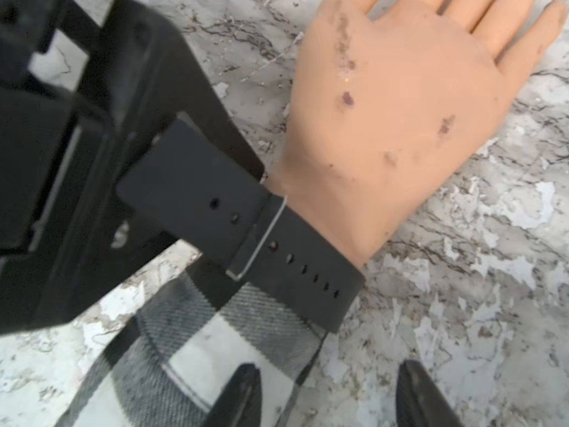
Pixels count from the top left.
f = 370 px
Figure out whether the plaid sleeve lies left or right of the hand.
Answer: left
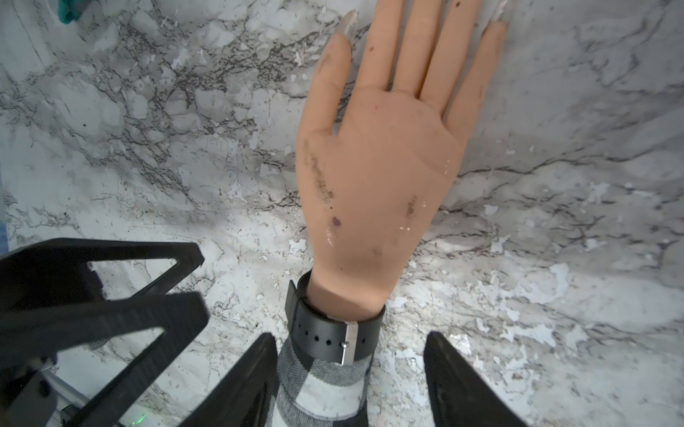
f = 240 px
Figure out whether the plaid sleeve lies left or right of the hand.
Answer: left
